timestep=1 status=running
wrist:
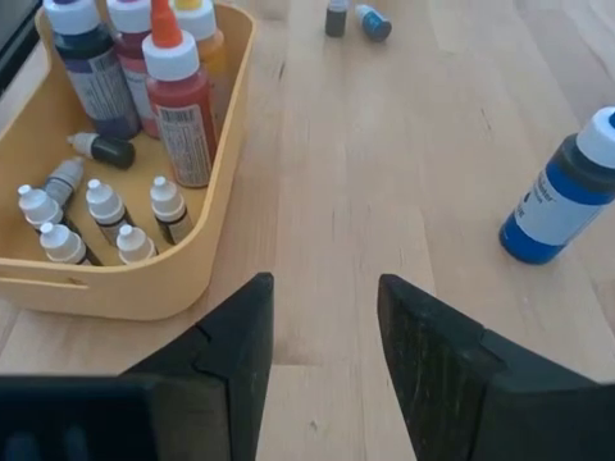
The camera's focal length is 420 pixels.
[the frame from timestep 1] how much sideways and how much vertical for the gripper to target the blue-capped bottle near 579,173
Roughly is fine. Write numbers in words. Right twelve centimetres, up one centimetre.
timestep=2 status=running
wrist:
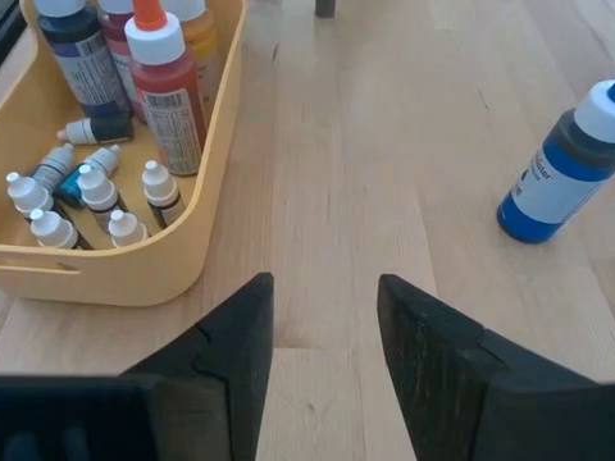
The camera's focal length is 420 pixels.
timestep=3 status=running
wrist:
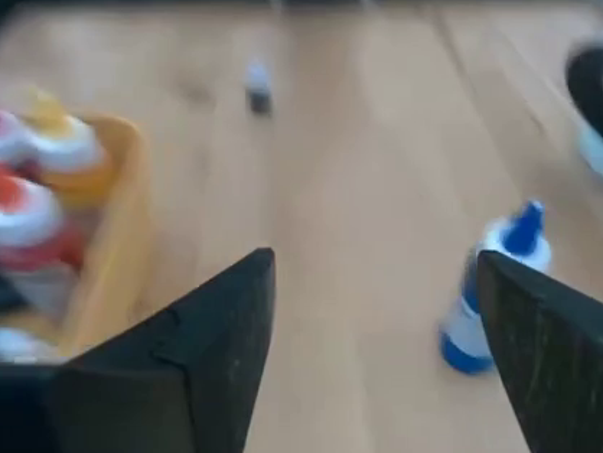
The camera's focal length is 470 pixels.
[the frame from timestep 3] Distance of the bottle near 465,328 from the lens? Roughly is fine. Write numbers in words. Twenty-three centimetres.
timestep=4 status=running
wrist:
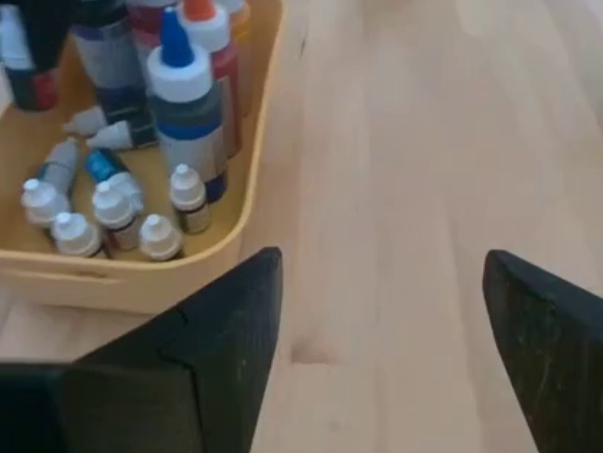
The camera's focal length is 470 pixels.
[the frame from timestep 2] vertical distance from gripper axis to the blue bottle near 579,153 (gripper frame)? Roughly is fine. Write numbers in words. Up two centimetres.
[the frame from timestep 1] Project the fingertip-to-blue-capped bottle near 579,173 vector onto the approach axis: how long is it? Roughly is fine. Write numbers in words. Nine centimetres.
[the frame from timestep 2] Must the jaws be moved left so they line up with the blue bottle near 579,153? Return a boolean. False
